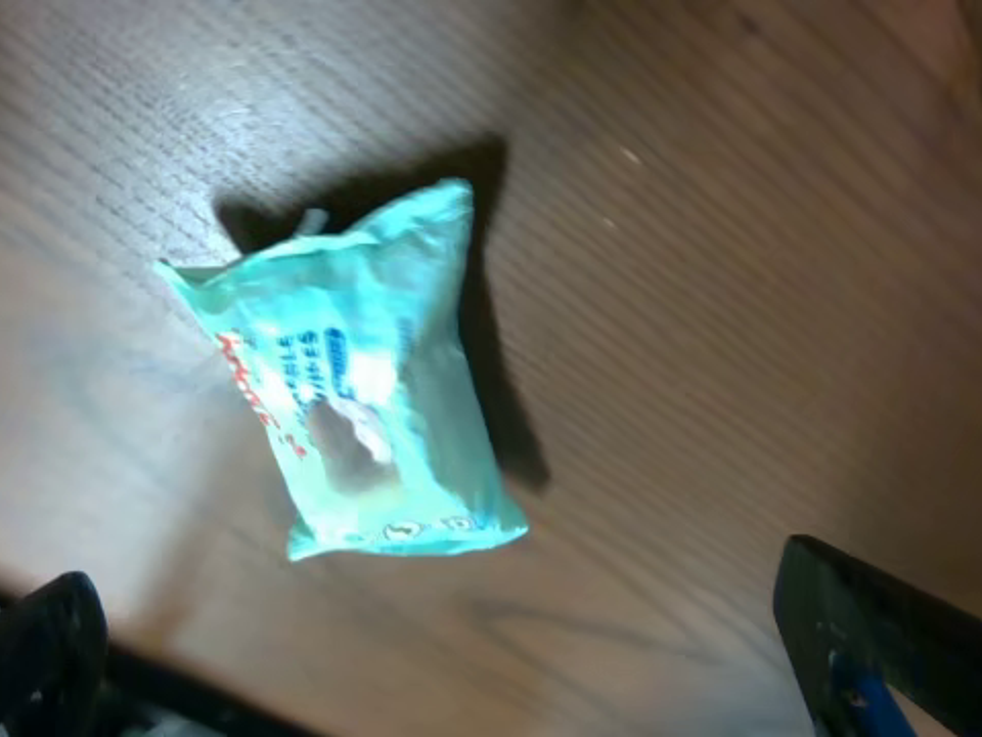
Q1. Wrist camera view: which way, up or down, to aim the gripper at the packet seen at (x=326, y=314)?
A1. up

Q2. Tell me whether the packet sits left of the fingers.
A2. yes

Q3. How far forward of the tool tip is the packet, along the tool axis?
A3. 75 mm

